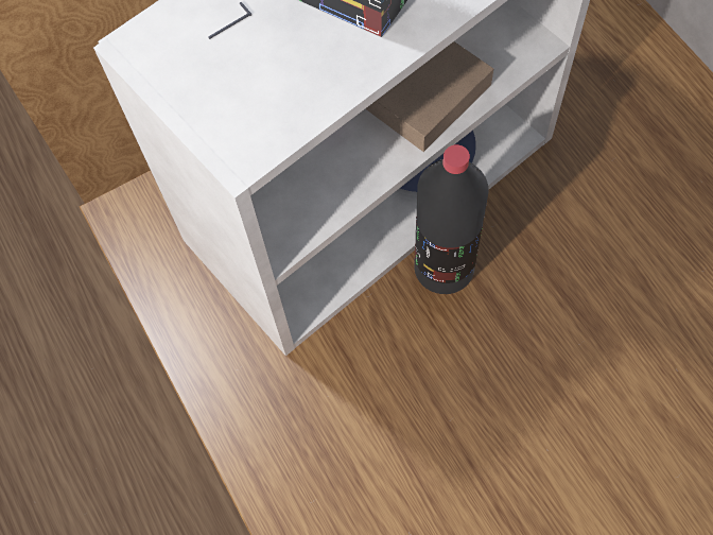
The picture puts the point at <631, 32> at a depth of five feet.
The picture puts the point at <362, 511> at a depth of four feet.
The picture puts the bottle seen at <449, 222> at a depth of four feet.
